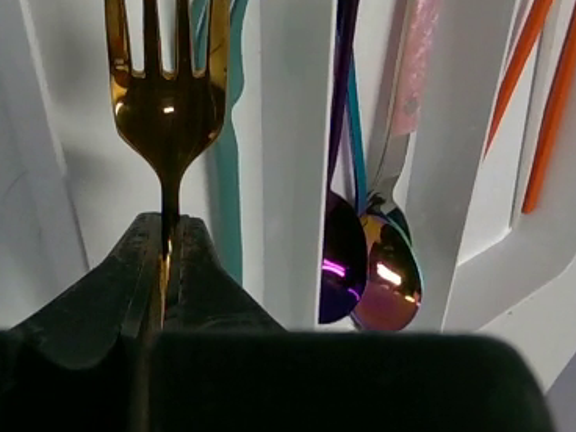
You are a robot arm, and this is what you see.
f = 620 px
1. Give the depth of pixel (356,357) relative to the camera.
approximately 3.5 cm
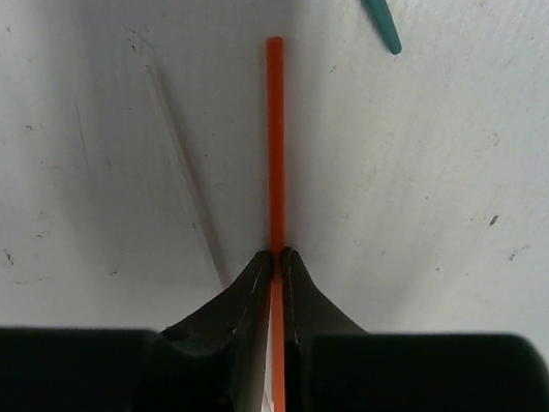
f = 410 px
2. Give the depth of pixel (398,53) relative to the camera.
approximately 9.8 cm
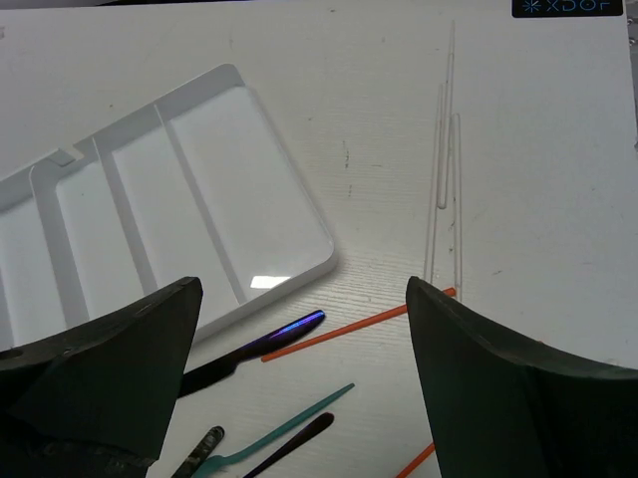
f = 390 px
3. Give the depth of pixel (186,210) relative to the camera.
approximately 42.4 cm
